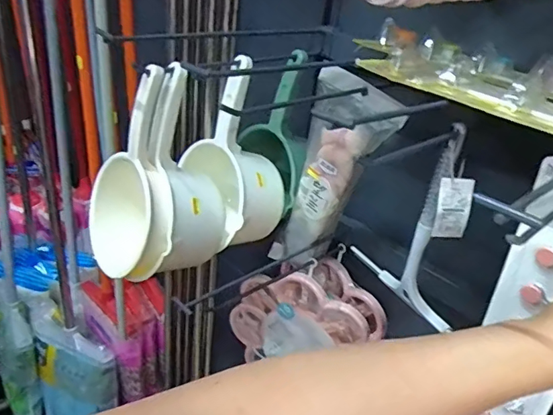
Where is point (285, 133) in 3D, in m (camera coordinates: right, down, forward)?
(0.015, -0.117, 0.794)

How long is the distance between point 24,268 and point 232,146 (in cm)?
91.8

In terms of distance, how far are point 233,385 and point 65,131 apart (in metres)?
1.250

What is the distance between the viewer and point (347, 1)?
2.435 feet

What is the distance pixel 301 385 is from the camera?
310 mm

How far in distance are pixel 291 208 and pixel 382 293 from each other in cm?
21.4

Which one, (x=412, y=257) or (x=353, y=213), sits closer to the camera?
(x=412, y=257)

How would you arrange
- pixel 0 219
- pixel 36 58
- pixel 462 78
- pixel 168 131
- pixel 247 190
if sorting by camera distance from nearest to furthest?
1. pixel 462 78
2. pixel 168 131
3. pixel 247 190
4. pixel 36 58
5. pixel 0 219

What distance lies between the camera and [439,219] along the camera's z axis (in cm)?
52.7

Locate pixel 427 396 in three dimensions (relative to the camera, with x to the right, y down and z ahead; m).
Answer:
(0.095, 0.119, 0.315)

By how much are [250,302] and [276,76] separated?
1.303 ft

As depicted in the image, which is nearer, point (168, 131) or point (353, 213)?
point (168, 131)

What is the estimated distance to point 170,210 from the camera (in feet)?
2.027

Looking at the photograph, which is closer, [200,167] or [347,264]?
[200,167]

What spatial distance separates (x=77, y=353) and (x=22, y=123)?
36.13 inches

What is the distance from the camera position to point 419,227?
0.542 meters

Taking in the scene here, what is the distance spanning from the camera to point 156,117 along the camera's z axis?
1.992 ft

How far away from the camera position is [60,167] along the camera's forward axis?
144.6cm

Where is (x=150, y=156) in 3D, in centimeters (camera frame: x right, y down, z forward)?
(-15.7, -6.4, 62.5)

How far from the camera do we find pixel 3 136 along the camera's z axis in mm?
1801

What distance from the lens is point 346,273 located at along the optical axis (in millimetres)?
837

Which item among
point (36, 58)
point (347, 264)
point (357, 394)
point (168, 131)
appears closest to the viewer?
point (357, 394)

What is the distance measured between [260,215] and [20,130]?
4.488 ft
